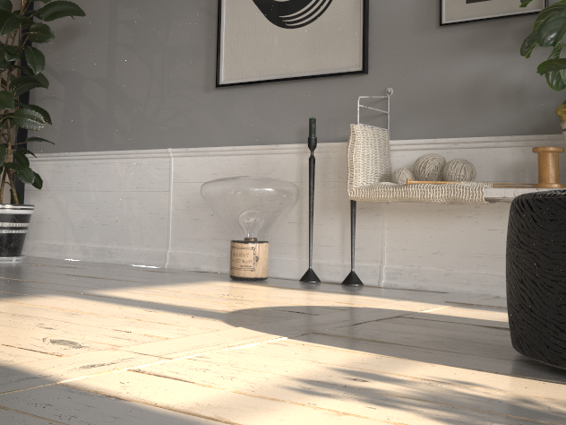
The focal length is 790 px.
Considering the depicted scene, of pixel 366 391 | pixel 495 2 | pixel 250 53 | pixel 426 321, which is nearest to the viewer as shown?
pixel 366 391

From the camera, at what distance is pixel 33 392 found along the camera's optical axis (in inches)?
48.2

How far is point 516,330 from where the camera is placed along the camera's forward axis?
1.65m

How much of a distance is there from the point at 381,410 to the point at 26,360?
668 mm

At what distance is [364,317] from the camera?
2262mm

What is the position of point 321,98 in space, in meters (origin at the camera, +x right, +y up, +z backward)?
(0.17, 0.51, -3.51)

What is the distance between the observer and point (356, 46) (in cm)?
339

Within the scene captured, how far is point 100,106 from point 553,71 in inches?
96.1

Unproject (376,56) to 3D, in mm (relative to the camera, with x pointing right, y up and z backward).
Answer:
(397, 661, -3362)

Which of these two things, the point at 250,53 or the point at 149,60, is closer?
the point at 250,53

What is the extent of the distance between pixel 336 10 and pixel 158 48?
1.08 m

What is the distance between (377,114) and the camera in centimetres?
336

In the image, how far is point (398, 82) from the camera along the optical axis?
3307 mm

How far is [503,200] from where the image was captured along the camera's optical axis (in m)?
3.07

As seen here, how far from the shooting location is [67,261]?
13.8 ft

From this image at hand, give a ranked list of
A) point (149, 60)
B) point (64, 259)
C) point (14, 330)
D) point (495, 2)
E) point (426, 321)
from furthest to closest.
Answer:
point (64, 259)
point (149, 60)
point (495, 2)
point (426, 321)
point (14, 330)

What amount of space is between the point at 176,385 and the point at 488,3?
2.28 m

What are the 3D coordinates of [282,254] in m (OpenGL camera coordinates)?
(0.00, -0.19, -3.61)

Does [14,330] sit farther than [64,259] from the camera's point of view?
No

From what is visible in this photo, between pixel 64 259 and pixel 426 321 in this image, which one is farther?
pixel 64 259

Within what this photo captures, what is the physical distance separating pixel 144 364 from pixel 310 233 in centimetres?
196

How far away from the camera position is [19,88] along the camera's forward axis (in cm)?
422

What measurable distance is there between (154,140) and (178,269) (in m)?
0.69
